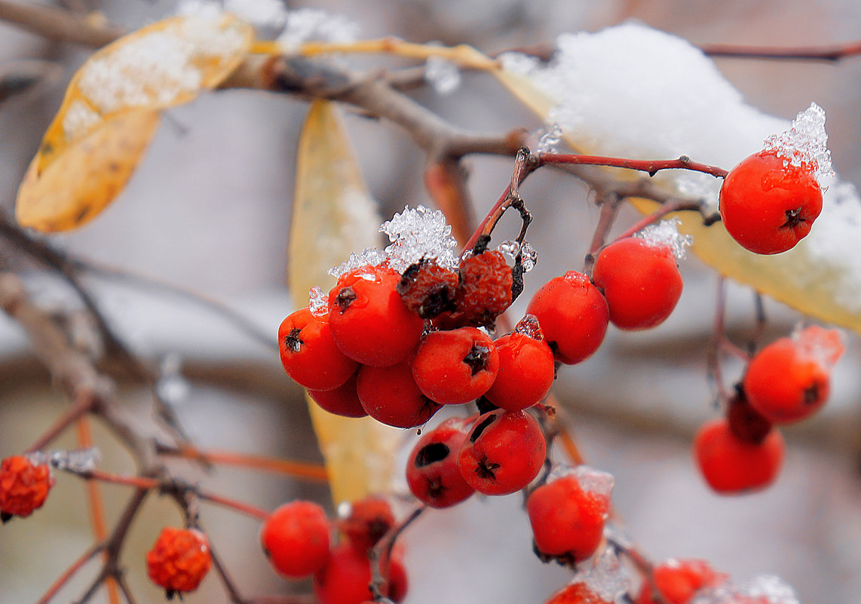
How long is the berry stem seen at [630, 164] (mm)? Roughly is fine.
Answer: 13 millimetres.
